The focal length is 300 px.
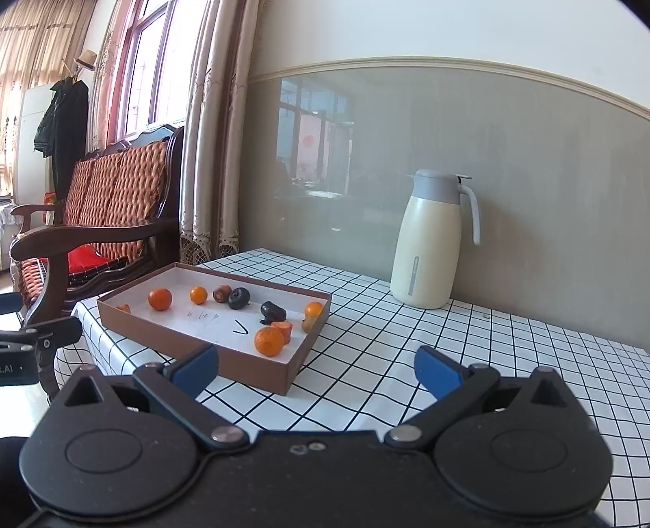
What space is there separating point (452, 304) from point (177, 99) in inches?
59.48

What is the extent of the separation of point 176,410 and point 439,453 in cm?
5.9

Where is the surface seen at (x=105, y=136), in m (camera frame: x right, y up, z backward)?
(-1.438, 0.938, -1.500)

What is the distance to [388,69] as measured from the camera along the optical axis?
620mm

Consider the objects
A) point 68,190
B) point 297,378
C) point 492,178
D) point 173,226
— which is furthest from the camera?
point 68,190

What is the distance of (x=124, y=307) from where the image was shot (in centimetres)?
40.2

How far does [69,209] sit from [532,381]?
93.59 inches

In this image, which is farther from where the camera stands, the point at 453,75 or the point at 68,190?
the point at 68,190

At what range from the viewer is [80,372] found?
0.223ft

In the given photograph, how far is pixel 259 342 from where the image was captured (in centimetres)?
38.9

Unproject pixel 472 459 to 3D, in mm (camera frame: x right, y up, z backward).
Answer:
(30, -35, -45)

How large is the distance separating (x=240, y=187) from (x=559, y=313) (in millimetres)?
984

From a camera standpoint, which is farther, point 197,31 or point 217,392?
point 197,31

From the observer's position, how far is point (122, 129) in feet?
5.26

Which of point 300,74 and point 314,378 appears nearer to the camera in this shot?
point 314,378

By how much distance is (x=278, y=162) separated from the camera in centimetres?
85.0

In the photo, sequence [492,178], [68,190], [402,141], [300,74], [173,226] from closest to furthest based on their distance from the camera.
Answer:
[492,178]
[402,141]
[300,74]
[173,226]
[68,190]

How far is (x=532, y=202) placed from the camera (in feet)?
1.74

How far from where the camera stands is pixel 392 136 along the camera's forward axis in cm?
66.5

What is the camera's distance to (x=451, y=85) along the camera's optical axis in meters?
0.56

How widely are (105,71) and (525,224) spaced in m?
2.43

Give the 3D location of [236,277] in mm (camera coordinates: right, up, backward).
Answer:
(-151, -3, -546)

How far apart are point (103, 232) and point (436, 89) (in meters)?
0.96
